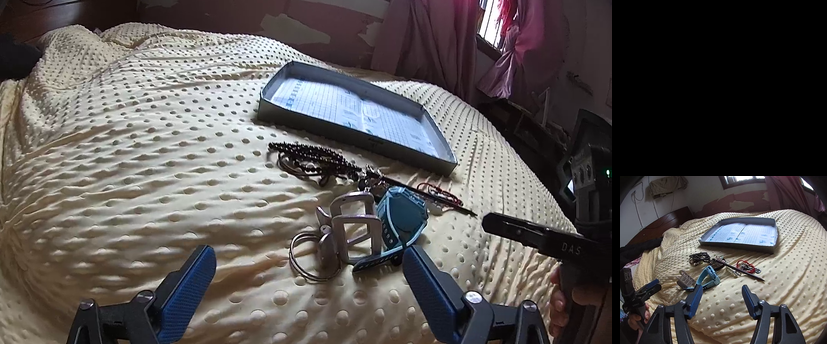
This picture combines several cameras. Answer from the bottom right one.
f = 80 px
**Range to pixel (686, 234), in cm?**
About 56.6 cm.

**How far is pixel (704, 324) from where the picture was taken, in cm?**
About 13.5 cm.

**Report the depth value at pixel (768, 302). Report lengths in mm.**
About 123 mm.

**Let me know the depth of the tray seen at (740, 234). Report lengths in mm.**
About 344 mm.

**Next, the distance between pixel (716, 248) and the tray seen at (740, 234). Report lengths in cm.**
About 13.4 cm.

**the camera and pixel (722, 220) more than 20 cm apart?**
Yep.

